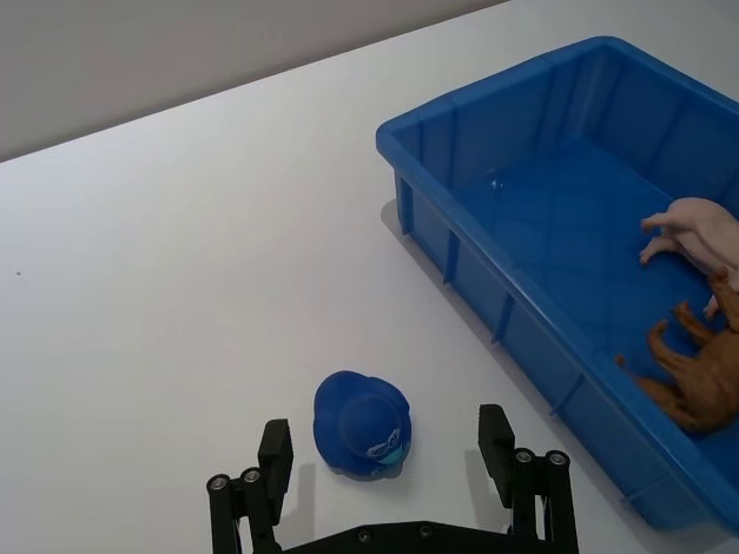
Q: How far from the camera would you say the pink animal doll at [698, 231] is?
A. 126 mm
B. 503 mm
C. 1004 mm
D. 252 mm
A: D.
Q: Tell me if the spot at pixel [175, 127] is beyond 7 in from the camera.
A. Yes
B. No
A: A.
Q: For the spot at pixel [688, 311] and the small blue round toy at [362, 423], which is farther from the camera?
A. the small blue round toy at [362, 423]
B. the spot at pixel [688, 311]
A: B.
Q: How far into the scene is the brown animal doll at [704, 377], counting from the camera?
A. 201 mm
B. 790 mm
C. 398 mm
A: A.
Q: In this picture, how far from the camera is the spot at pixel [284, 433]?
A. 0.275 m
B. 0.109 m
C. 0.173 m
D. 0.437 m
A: C.
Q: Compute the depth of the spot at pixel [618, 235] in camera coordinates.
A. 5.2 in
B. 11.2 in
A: B.
